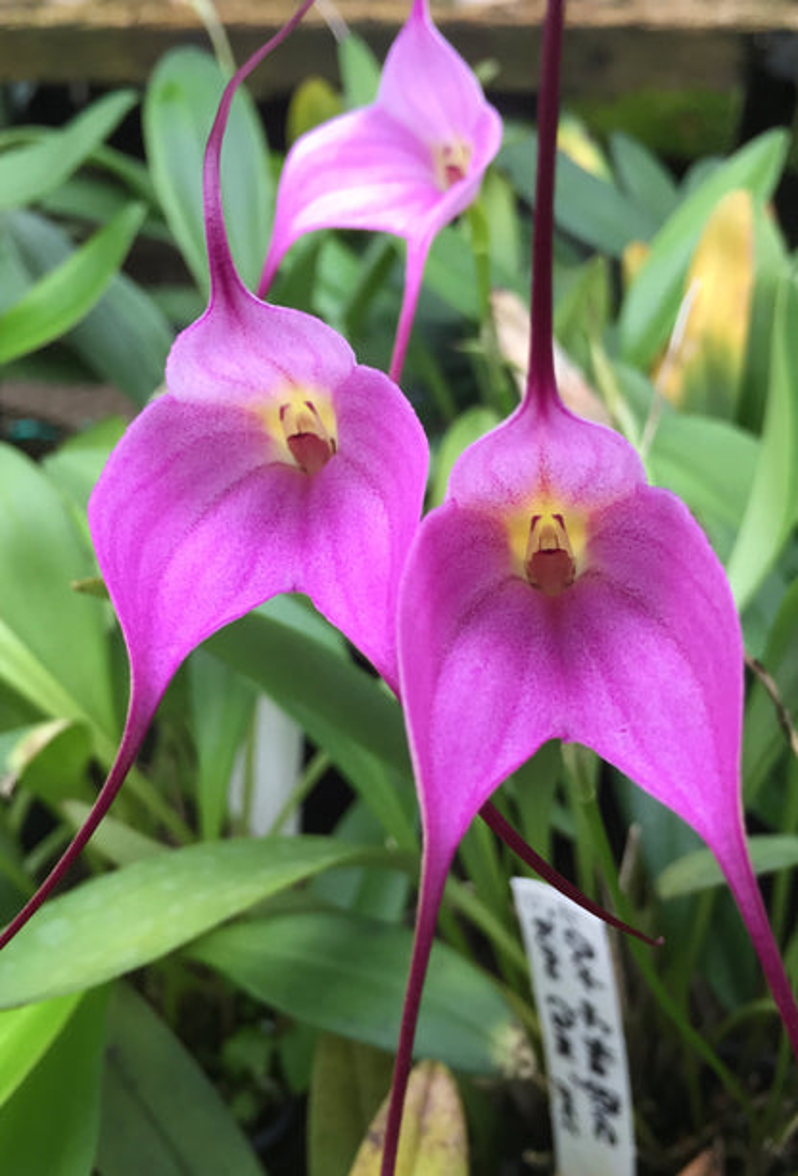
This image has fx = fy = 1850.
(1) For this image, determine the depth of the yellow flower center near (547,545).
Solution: I'd say 11.3 in.
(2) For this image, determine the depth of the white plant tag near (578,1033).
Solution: I'd say 15.6 in.
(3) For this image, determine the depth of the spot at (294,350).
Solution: I'd say 11.2 in.
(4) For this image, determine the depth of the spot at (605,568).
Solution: I'd say 11.3 in.
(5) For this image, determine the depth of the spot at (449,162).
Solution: I'd say 15.9 in.
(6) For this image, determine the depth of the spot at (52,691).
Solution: I'd say 18.7 in.
